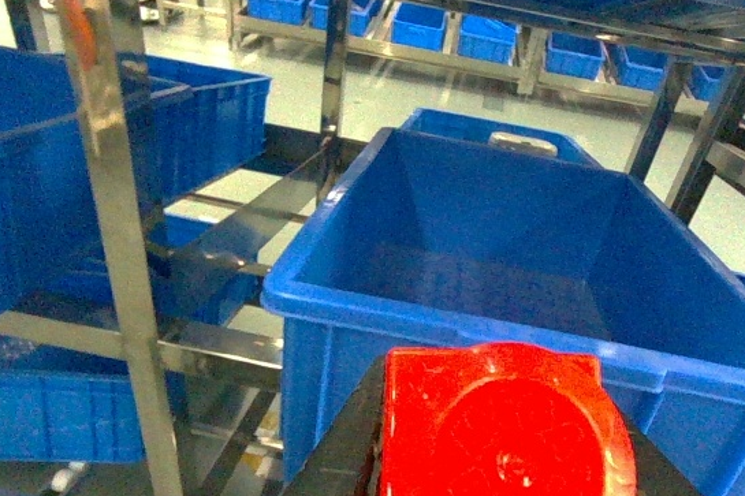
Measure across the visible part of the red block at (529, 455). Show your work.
Real size: about 3.1 cm
Endpoints: (380, 455), (633, 455)
Size in pixels = 633 - 380 = 253 px
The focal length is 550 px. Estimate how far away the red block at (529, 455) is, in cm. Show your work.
Distance from the camera = focal length * real size / size in pixels = 550 * 3.1 / 253 = 6.7 cm
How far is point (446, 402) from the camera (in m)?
0.071
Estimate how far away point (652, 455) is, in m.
0.071
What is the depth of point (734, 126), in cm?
102.5
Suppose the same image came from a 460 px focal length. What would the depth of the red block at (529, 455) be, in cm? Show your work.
Distance from the camera = focal length * real size / size in pixels = 460 * 3.1 / 253 = 5.6 cm
